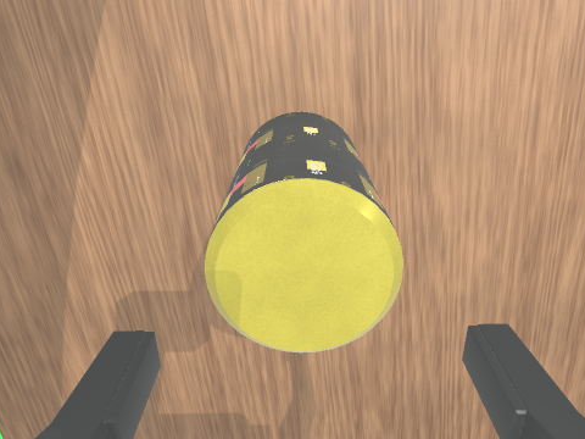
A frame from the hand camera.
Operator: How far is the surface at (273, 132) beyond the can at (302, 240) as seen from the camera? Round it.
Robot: ~3 in
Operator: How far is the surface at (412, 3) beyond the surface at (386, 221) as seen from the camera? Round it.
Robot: ~3 in
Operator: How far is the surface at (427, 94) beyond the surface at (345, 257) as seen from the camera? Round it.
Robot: ~4 in
